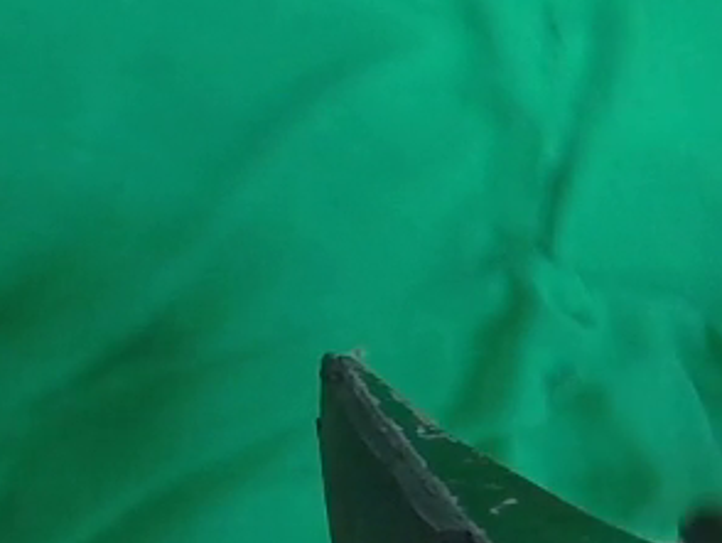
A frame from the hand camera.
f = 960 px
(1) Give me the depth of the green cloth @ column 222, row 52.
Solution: Looks like 0.227 m.
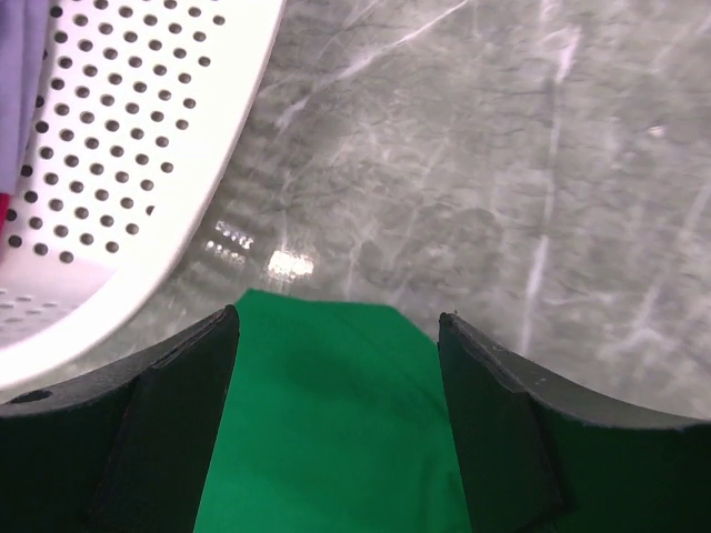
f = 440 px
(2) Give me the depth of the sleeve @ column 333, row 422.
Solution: Looks like 0.207 m.
